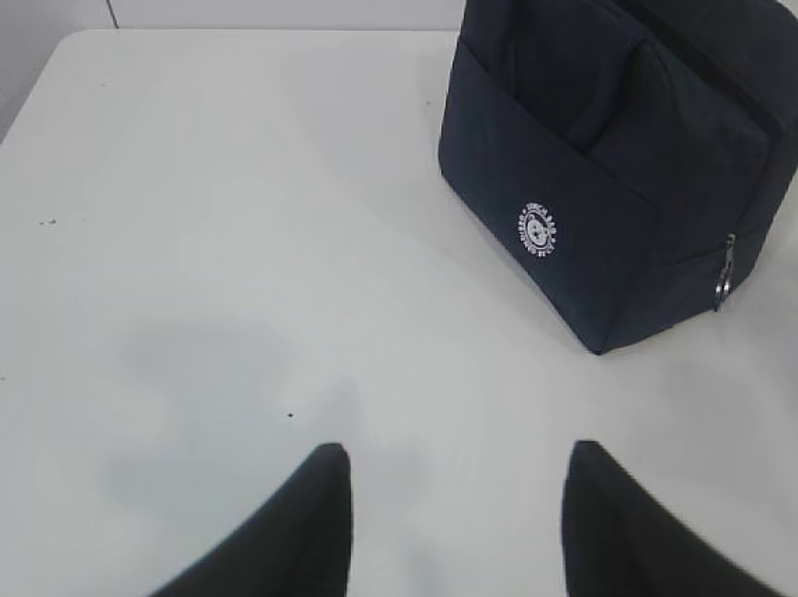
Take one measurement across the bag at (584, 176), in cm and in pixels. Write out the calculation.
Physical span ~ 23.7 cm
Edge pixels: (444, 176), (791, 176)
Span in pixels = 791 - 444 = 347 px
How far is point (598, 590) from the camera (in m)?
0.10
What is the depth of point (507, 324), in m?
0.45
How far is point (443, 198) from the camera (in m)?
0.52
